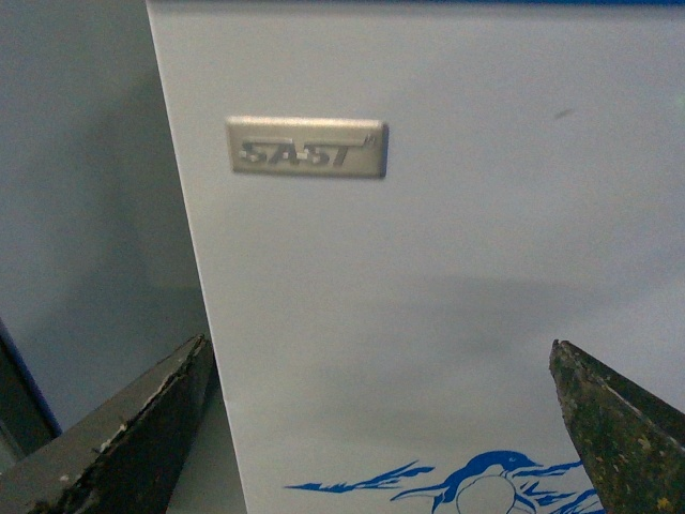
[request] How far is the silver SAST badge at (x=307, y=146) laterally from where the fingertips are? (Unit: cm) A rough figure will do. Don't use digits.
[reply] left by two centimetres
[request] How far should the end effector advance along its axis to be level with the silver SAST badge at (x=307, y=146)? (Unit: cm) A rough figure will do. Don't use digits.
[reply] eleven centimetres
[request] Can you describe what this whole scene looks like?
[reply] A pale, flat panel fills most of the view, with a metallic SAST nameplate near the upper left and a blue flowing design at the bottom. Two dark, worn gripper fingers reach in from the lower left and lower right. A plain bluish-grey surface is visible on the left.
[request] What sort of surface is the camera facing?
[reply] It is facing a smooth, pale, upright panel that looks like the front of an appliance.
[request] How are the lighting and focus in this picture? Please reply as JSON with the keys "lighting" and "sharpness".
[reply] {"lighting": "dim and uneven, with soft shadows", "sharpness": "slightly soft and grainy"}
